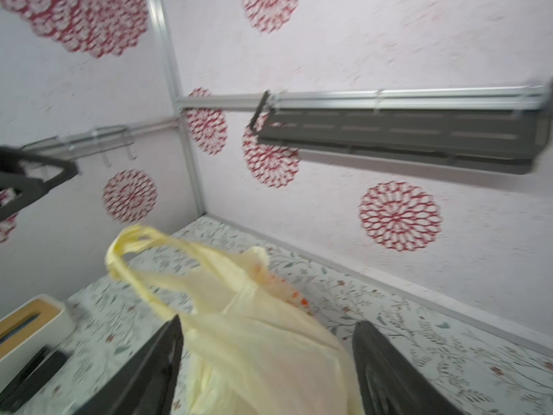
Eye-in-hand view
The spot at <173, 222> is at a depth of 36.0 inches.
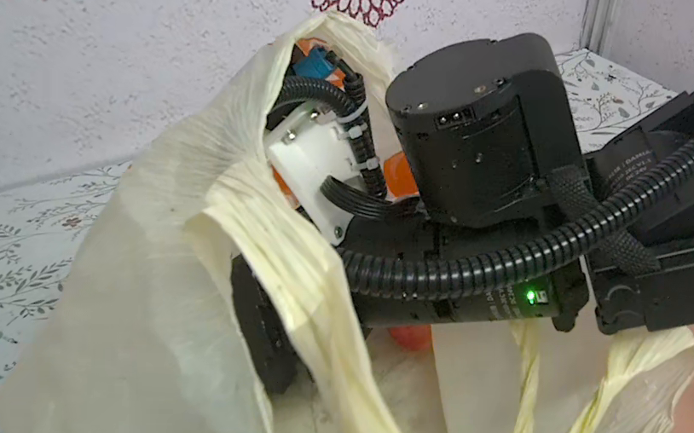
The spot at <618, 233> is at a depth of 7.6 inches.
